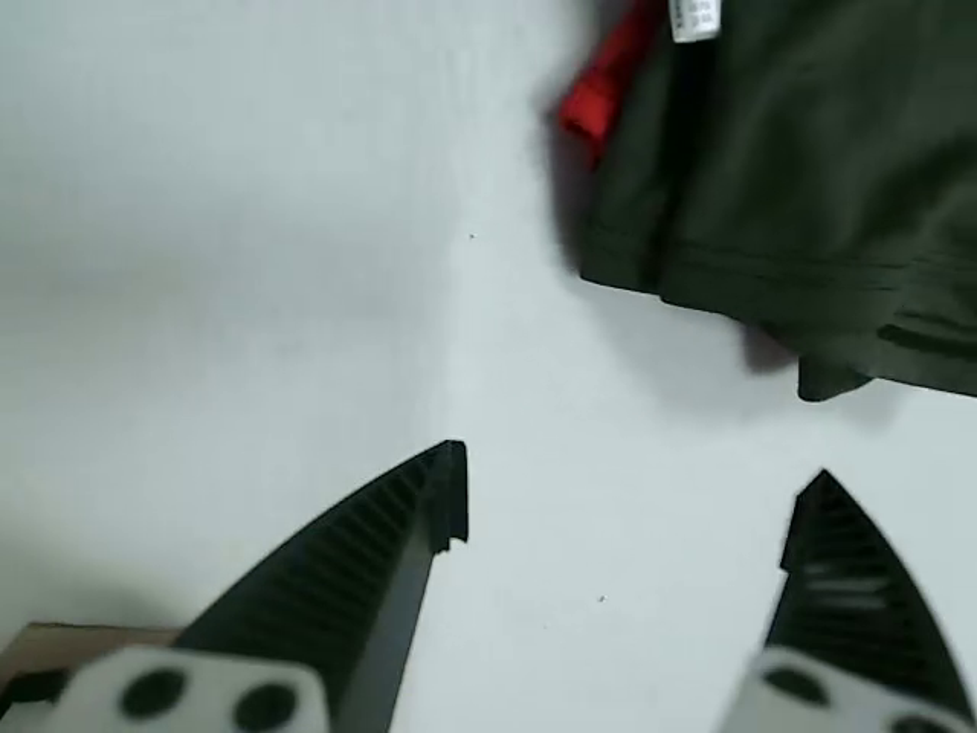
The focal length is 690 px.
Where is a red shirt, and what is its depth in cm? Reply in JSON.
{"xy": [602, 83], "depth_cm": 19.6}
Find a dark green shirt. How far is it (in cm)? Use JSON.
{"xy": [793, 153], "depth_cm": 18.1}
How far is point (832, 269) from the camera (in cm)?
18.6
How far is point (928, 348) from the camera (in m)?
0.221
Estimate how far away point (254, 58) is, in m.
0.192
